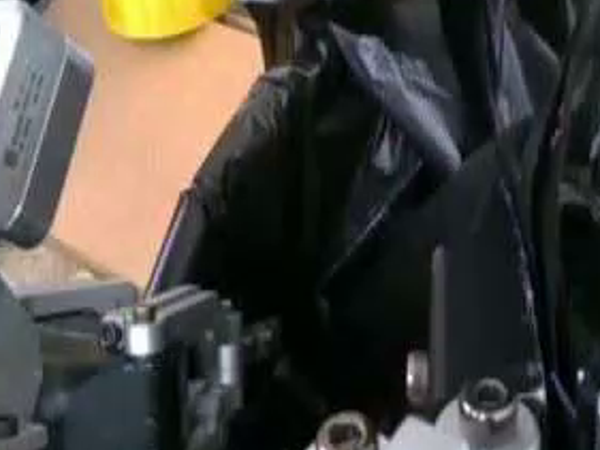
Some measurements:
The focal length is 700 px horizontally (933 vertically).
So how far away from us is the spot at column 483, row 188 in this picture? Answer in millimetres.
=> 123
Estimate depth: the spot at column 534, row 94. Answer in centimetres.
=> 12.3
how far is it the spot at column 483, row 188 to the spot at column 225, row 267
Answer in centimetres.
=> 13.9
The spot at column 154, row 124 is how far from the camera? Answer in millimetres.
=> 620
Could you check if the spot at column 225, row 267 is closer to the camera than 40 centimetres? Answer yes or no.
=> yes
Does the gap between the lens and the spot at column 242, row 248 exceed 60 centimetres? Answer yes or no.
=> no
